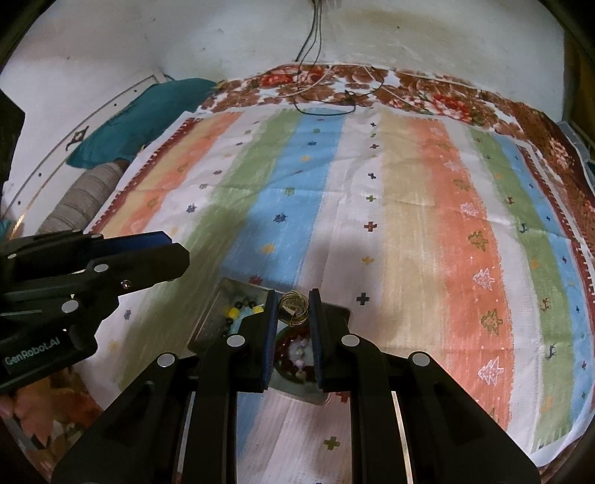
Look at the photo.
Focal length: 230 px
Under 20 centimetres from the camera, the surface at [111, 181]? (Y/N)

N

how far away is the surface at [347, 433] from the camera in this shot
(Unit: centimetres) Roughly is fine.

Around 17 centimetres

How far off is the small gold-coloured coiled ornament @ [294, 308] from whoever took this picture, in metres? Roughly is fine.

Around 0.12 metres

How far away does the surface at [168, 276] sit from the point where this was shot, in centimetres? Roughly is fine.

Around 10 centimetres

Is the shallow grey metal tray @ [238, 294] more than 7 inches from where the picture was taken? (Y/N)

Y

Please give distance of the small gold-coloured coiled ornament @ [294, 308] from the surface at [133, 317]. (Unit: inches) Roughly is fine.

Around 12 inches

